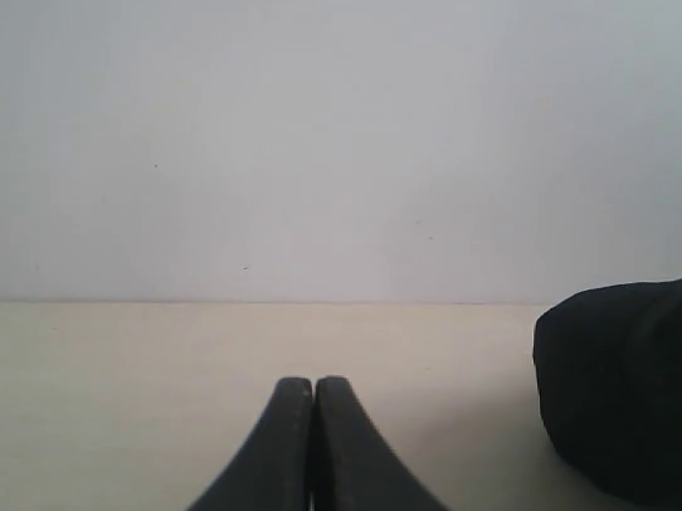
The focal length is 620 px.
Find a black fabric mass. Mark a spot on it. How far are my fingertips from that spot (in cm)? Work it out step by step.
Where the fingertips would meet: at (317, 424), depth ~ 12.0 cm
Black fabric mass: at (623, 353), depth ~ 36.3 cm
Forward = object depth - fingertip depth = 36.3 - 12.0 = 24.3 cm
Right of the fingertips ~ 18.0 cm
Down from the fingertips ~ 2.6 cm
Total distance = sqrt(forward**2 + right**2 + down**2) = sqrt(24.3**2 + 18.0**2 + 2.6**2) = 30.4 cm
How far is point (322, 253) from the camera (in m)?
0.710
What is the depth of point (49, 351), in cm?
63.8
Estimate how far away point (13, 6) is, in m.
0.625
